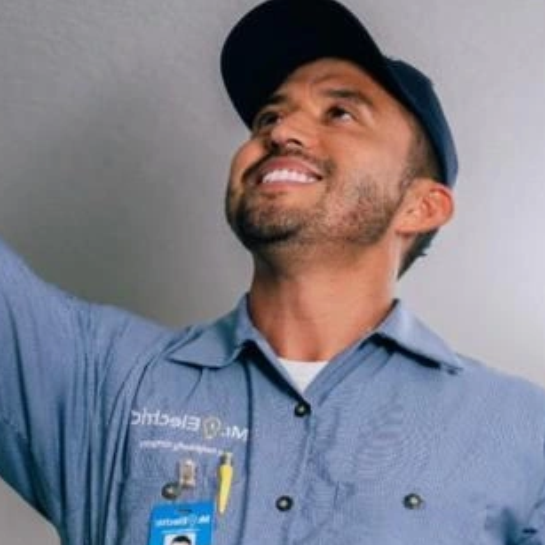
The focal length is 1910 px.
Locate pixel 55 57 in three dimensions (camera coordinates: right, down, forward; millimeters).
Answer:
(-298, -296, 2613)

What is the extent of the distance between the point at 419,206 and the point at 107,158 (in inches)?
28.6

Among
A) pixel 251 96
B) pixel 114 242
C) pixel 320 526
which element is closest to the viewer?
pixel 320 526

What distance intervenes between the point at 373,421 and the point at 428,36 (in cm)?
67

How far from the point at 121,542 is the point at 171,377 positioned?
204mm

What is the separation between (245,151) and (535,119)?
0.75 meters

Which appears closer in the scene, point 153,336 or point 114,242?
point 153,336

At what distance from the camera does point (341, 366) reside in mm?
2166

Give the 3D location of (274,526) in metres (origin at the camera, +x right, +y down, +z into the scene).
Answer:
(0.00, 0.27, 2.03)

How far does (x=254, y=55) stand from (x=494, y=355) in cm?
203

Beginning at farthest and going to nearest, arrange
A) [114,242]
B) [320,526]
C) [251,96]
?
[114,242] > [251,96] > [320,526]

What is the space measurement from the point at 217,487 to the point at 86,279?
5.14 ft

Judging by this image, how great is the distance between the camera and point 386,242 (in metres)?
2.34

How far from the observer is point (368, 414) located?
6.99 ft

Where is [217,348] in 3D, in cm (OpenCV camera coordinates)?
(-6, 9, 217)

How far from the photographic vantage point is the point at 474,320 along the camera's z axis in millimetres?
3949

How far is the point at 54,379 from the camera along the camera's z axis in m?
2.13

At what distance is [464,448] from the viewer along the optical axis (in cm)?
212

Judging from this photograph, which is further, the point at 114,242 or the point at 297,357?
the point at 114,242

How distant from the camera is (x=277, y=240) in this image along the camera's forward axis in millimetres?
2208

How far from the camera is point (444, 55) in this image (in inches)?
104

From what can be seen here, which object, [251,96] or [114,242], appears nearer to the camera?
[251,96]

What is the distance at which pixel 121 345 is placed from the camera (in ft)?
7.14
